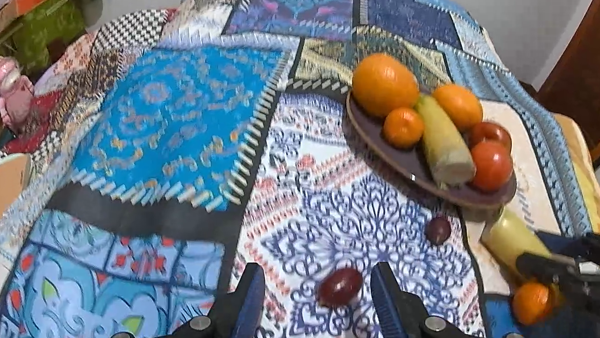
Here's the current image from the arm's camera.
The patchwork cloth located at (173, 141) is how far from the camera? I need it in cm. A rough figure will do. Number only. 20
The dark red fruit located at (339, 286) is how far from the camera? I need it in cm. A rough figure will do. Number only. 15
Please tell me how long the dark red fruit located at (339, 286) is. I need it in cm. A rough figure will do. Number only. 3
